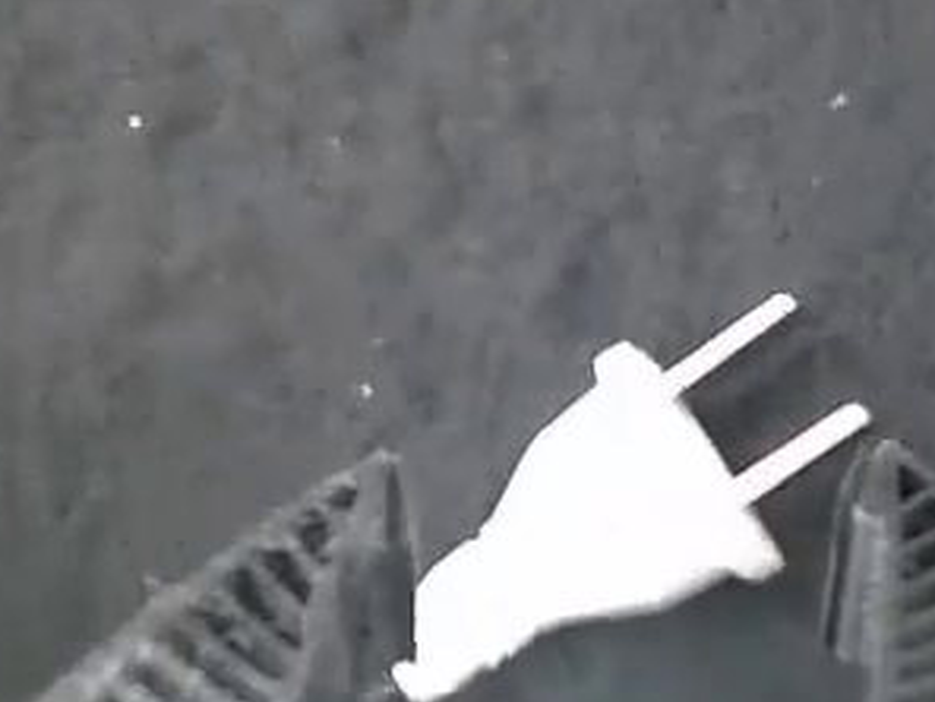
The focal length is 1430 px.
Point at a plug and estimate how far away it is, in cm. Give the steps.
Position in the image: (592, 501)
Edge pixels: (576, 399), (655, 613)
Size in the image = √((655 - 576)² + (613 - 399)²) = 228 px
Real size ≈ 2.3 cm
Depth = focal length × real size / size in the image = 1430 × 2.3 / 228 = 14.4 cm
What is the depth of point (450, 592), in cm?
14.7
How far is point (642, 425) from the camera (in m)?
0.143
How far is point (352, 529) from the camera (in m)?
0.116
